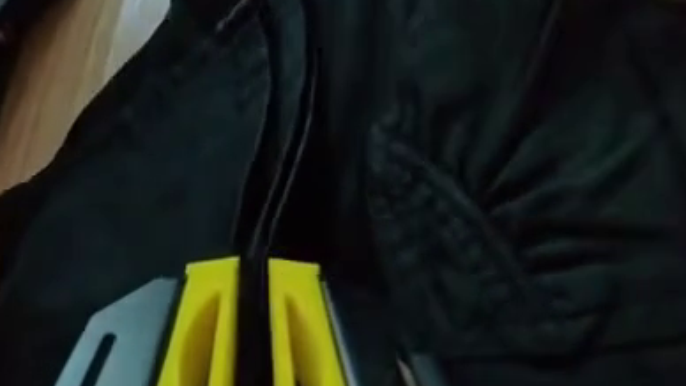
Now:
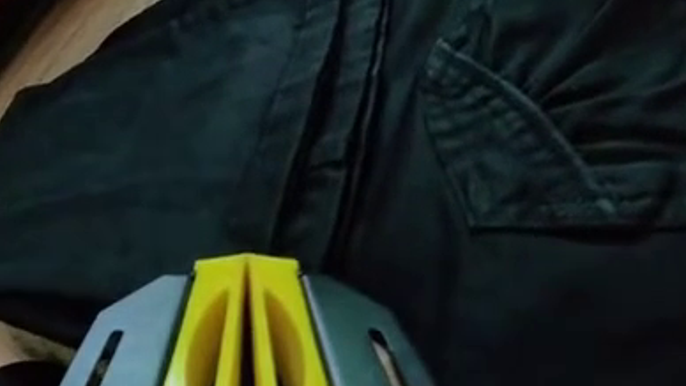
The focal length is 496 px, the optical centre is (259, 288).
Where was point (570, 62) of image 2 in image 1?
[507, 143]
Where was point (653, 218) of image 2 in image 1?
[599, 335]
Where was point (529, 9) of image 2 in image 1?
[456, 75]
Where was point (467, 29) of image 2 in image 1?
[399, 110]
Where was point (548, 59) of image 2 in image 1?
[484, 140]
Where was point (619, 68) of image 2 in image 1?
[558, 144]
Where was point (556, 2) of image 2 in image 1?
[482, 61]
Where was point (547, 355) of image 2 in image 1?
out of view
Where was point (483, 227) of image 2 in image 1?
[446, 354]
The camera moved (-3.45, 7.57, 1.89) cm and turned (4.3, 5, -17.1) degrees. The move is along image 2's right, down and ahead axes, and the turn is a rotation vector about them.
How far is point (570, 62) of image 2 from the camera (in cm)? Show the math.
In image 1: (507, 143)
Lens distortion: too large to triangulate
Depth ≈ 16.4 cm
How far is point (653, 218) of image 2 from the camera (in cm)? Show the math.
In image 1: (599, 335)
Lens distortion: too large to triangulate
Depth ≈ 12.2 cm
